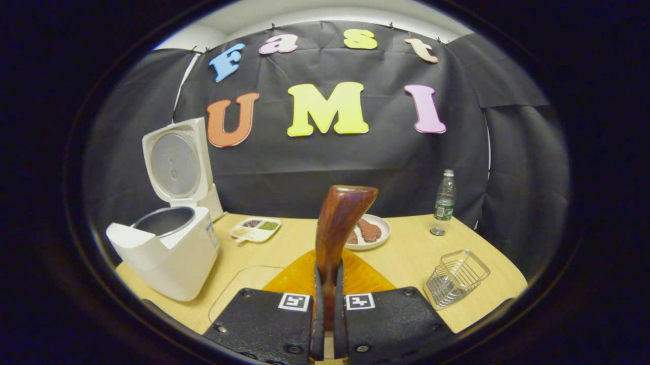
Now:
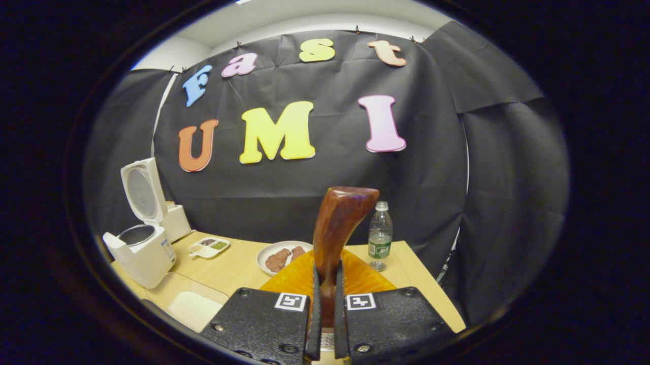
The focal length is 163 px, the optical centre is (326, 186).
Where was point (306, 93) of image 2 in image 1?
[355, 75]
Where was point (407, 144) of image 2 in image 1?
[446, 129]
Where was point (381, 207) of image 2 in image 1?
[449, 173]
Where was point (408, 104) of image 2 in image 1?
[443, 95]
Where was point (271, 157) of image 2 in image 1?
[324, 130]
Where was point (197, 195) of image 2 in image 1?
[230, 172]
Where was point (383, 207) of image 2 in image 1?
[450, 173]
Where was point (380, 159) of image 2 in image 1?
[425, 139]
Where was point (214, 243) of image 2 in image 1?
[260, 224]
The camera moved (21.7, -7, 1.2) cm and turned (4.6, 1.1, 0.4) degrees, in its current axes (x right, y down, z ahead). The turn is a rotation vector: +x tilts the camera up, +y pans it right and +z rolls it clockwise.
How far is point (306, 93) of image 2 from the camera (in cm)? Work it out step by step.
In image 1: (355, 75)
Lens distortion: too large to triangulate
Depth by eye ≈ 64.1 cm
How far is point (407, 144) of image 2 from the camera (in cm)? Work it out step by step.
In image 1: (446, 129)
Lens distortion: too large to triangulate
Depth by eye ≈ 62.2 cm
